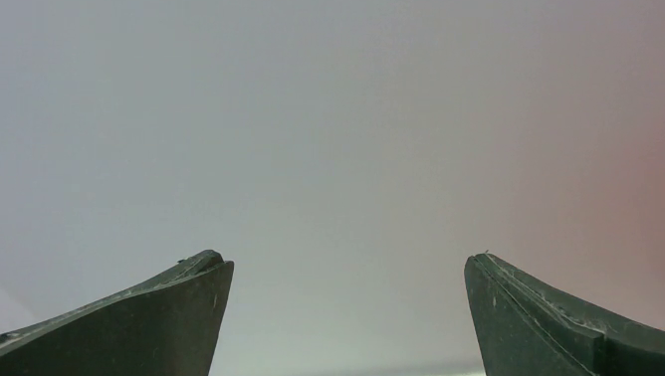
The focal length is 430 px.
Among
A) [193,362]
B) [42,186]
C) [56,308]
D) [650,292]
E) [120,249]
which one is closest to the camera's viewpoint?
[193,362]

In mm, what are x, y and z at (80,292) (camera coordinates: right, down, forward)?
(-414, 173, 720)

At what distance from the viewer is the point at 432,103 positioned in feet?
1.499

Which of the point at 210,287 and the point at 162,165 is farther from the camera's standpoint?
the point at 162,165

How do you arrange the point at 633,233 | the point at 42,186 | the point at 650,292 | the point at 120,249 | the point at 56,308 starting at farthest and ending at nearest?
the point at 56,308 → the point at 120,249 → the point at 42,186 → the point at 650,292 → the point at 633,233

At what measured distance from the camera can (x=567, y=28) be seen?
1.303ft

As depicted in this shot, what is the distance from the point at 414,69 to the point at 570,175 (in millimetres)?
216

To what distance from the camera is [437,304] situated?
23.85 inches

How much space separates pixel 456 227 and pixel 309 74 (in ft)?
0.841

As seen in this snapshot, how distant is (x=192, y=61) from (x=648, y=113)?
0.479 meters

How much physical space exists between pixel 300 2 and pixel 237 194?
24.9cm

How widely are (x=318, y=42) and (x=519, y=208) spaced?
299 millimetres

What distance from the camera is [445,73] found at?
0.438 meters

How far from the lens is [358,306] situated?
633mm

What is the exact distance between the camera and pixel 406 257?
57.1cm

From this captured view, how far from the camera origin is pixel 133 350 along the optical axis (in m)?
0.086

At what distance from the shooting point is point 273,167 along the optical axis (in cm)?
53.2

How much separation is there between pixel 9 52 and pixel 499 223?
60.1 cm

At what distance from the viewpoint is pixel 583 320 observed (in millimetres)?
82

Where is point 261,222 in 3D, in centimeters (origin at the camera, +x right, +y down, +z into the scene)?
(-9.4, 4.6, 58.0)

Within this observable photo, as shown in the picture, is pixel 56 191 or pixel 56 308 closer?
pixel 56 191

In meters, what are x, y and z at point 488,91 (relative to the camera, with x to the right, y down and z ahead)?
(0.161, -0.100, 0.440)

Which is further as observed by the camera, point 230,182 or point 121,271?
point 121,271
